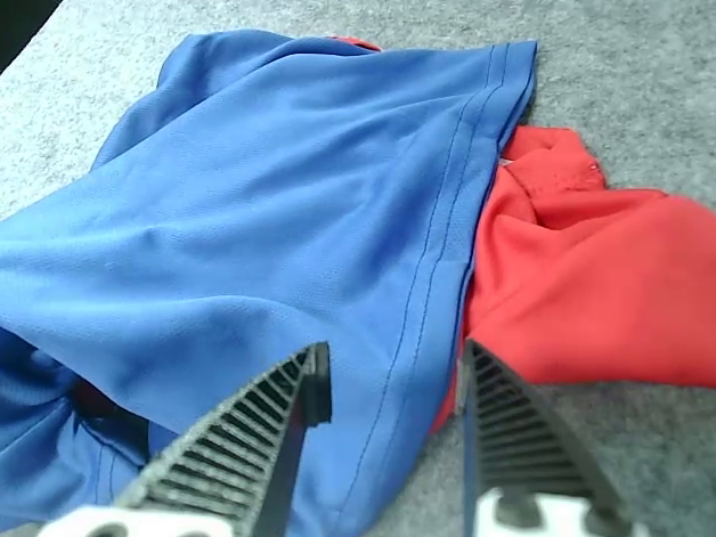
### How far does the spot at <491, 167> lie from the point of view of this shot?
Maybe 0.20m.

### Along the viewing direction, how far away is the spot at <439, 87>?
It's about 0.23m away.

### In this photo, does the spot at <50, 246> lie less than 0.12m from the point the shot was taken from?
No.

### From the spot at <491, 167>, how far is the spot at <708, 518>?
The distance is about 0.13m.

### So how far is the spot at <175, 347> from the spot at <439, 87>?
I'd say 0.16m.

### Say the depth of the spot at <715, 83>.
Approximately 0.21m.

